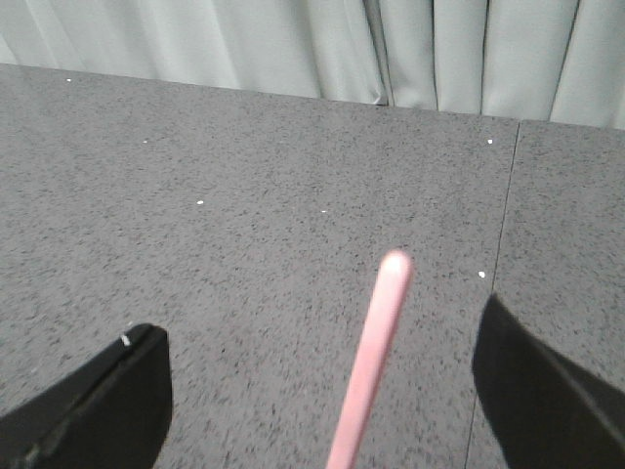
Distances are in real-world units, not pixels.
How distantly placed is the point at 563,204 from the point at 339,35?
30.2cm

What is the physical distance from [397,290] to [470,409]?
0.220m

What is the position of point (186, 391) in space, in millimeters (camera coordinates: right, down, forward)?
(-84, 115, 330)

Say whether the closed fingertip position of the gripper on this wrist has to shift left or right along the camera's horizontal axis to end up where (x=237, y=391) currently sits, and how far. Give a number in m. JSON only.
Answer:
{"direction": "left", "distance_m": 0.051}

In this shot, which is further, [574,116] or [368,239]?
[574,116]

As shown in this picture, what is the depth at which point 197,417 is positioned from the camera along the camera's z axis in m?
0.315

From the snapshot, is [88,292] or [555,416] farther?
[88,292]

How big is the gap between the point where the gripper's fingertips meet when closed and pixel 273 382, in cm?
22.6

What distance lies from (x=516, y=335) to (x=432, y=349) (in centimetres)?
24.9

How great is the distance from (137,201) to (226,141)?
12.6 centimetres

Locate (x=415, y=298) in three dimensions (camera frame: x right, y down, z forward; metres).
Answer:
(0.081, 0.058, 0.369)

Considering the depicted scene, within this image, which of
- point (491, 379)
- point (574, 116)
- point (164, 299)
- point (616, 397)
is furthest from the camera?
point (574, 116)

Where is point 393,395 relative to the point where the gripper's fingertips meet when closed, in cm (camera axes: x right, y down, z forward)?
(5.1, 8.0, 19.7)

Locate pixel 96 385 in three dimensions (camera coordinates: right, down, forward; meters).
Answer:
(-0.037, 0.028, 0.085)

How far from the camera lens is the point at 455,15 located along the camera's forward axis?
484 mm

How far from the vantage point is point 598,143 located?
1.597 feet

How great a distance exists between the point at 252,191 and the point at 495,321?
394mm

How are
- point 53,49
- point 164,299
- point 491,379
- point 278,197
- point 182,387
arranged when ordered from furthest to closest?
1. point 53,49
2. point 278,197
3. point 164,299
4. point 182,387
5. point 491,379

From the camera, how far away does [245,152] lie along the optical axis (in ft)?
1.758

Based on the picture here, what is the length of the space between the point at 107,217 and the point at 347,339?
0.901 ft

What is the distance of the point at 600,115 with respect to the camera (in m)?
0.503

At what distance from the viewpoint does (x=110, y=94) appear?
0.670 meters

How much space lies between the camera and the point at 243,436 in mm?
303

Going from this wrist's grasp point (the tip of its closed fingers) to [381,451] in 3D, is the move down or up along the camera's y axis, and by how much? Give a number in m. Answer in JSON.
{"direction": "down", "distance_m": 0.104}

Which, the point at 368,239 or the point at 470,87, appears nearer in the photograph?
the point at 368,239

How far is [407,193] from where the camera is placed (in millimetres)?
459

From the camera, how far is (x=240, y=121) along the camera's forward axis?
1.915ft
